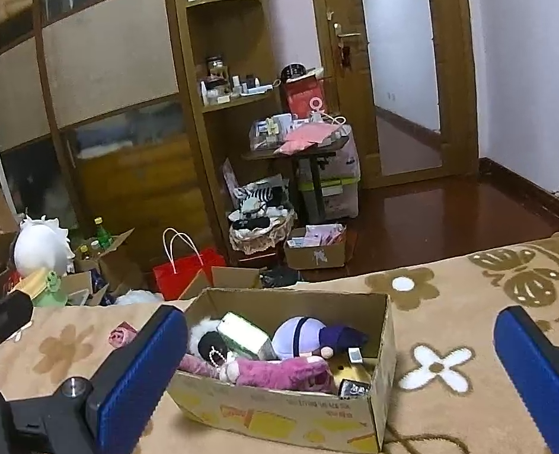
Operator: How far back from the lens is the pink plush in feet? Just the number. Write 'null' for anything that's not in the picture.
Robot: 1.0
